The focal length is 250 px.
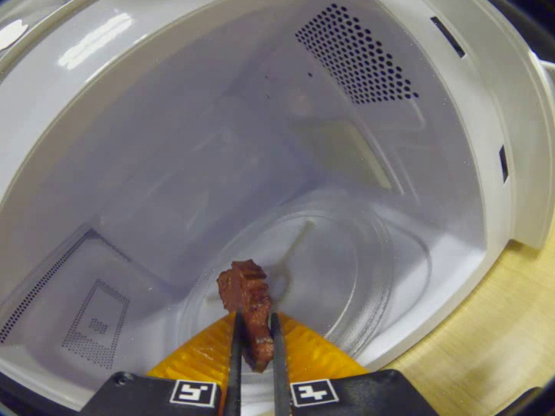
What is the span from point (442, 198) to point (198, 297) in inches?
10.90

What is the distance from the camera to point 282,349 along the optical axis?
98mm

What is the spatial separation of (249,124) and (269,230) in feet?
0.513

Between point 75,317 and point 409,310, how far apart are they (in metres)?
0.287

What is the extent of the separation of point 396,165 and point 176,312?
301 millimetres

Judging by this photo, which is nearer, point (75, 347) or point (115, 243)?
point (75, 347)

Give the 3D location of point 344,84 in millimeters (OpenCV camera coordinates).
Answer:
(41, -82, 125)

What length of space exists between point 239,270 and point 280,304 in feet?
0.227

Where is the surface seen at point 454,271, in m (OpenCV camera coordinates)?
(0.116, 0.043, 0.125)

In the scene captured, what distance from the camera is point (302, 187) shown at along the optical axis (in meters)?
0.336

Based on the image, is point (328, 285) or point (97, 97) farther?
point (328, 285)

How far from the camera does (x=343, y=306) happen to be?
0.163 meters

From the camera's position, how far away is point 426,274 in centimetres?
13.9

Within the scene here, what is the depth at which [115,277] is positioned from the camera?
0.843 ft

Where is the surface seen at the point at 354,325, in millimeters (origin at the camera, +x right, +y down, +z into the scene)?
(54, 88, 144)

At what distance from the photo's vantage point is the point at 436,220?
15.0cm

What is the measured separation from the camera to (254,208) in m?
0.343

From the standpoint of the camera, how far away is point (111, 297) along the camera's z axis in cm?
22.8

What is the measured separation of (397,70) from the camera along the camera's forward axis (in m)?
0.084

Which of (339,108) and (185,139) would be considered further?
(185,139)

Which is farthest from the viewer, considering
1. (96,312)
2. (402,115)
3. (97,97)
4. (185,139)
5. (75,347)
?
(185,139)

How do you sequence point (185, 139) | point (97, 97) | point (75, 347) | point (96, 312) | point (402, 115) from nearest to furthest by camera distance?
point (97, 97)
point (402, 115)
point (75, 347)
point (96, 312)
point (185, 139)

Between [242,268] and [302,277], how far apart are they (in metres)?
0.074
